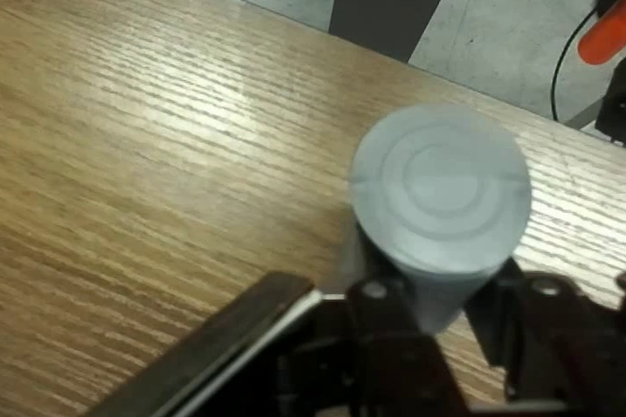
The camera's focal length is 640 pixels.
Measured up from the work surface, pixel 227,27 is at 0.0 cm.
